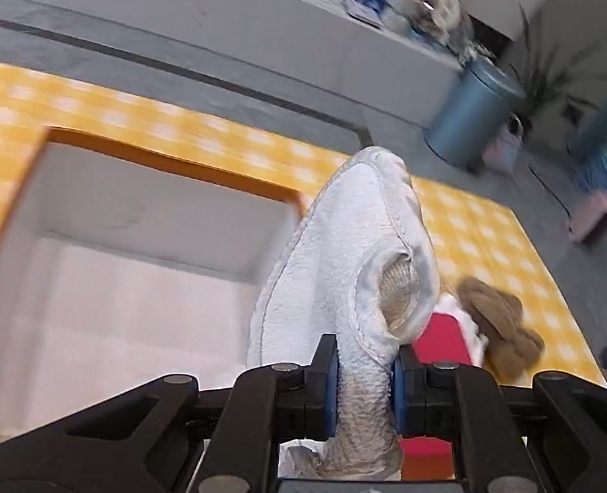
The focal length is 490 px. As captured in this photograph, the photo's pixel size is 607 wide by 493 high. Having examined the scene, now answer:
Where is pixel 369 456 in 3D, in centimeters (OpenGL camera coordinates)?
(1.6, -5.5, -12.0)

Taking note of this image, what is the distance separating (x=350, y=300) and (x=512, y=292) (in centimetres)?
56.6

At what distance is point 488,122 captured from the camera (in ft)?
5.611

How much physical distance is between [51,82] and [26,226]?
0.946 ft

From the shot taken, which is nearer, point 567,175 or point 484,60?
point 484,60

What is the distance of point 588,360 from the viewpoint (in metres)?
0.596

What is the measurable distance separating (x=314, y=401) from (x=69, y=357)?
0.970 ft

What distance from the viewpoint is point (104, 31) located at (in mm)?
1464

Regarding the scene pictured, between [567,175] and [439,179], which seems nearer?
[439,179]

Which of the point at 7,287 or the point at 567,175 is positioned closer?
the point at 7,287

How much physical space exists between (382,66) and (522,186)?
2.728 ft

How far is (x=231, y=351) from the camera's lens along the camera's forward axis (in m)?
0.393

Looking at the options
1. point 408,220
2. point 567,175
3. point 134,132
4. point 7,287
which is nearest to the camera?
point 408,220

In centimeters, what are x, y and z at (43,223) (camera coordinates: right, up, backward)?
(-22.2, 1.7, -37.9)

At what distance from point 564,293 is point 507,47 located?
3.832ft

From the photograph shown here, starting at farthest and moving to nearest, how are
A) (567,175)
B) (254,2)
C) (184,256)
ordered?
1. (567,175)
2. (254,2)
3. (184,256)

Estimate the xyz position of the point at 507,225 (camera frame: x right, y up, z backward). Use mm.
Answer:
(334, 33, -765)

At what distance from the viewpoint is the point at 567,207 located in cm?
210.4

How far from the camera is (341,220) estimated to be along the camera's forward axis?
0.475 ft

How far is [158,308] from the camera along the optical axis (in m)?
0.392

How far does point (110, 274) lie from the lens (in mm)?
393

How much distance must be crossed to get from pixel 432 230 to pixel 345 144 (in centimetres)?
99.0

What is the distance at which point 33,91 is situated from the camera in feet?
1.642
